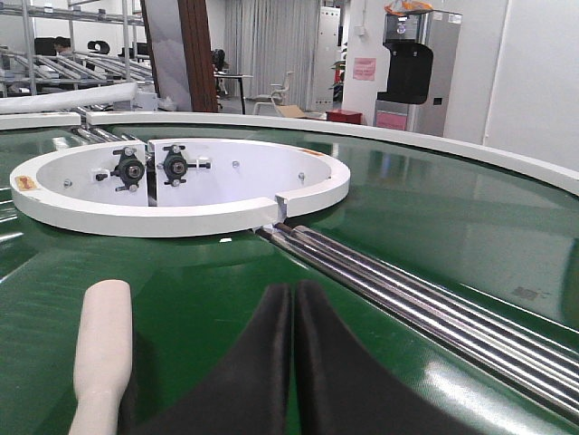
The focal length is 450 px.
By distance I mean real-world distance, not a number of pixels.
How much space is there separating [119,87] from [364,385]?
2.062m

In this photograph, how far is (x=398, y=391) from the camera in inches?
2.95

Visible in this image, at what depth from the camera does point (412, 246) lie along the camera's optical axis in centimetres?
66.4

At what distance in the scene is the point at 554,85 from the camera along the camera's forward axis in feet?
9.974

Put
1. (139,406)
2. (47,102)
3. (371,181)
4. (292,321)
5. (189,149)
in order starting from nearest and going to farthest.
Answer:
(292,321)
(139,406)
(371,181)
(189,149)
(47,102)

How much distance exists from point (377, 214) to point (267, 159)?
1.427ft

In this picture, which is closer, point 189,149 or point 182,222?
point 182,222

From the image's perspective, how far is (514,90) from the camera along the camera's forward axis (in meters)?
3.241

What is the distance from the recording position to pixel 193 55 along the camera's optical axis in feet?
6.580

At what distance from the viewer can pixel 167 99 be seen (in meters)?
2.235

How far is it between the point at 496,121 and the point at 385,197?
9.443 ft

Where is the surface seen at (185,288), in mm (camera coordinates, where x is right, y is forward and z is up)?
(-120, 512, -99)

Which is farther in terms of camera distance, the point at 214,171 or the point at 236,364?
the point at 214,171

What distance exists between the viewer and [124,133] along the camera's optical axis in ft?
4.711

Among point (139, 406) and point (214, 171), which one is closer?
point (139, 406)

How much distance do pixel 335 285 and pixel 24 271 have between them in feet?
1.203

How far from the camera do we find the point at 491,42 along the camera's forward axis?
3303 millimetres

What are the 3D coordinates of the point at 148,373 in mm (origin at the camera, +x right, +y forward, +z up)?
(-119, 378, -145)

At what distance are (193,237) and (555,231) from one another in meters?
0.594

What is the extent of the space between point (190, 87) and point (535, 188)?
5.000 feet

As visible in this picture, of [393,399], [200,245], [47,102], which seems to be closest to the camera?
[393,399]

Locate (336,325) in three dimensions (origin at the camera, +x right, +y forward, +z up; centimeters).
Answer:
(1.0, 9.8, -2.7)

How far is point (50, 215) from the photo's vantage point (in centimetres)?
64.5
